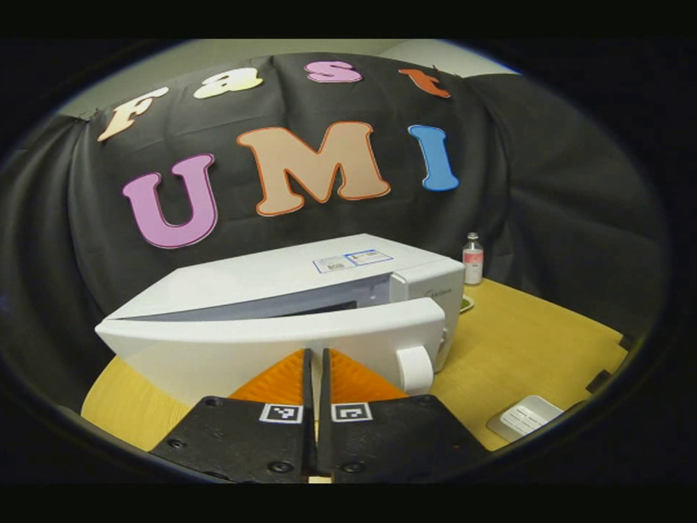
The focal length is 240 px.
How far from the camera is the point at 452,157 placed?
64.4 cm

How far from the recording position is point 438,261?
0.23 metres

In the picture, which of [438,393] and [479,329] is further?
[479,329]

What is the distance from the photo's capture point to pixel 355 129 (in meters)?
0.54

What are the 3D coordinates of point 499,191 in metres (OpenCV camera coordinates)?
(0.592, -0.303, 0.723)

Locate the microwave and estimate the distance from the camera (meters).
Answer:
(317, 305), 0.211 meters

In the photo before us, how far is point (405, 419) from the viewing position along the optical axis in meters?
0.06

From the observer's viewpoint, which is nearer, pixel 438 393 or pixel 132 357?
pixel 132 357

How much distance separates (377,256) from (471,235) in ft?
1.38

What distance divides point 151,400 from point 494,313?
763 mm

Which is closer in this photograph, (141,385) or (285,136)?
(141,385)

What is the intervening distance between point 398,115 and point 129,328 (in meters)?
0.79

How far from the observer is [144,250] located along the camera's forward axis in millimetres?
463

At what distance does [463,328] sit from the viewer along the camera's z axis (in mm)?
425

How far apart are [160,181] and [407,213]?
2.286 feet

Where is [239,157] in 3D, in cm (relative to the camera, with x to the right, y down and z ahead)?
(-26.4, -30.1, 48.1)

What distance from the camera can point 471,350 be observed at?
354mm

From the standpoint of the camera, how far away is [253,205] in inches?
20.65
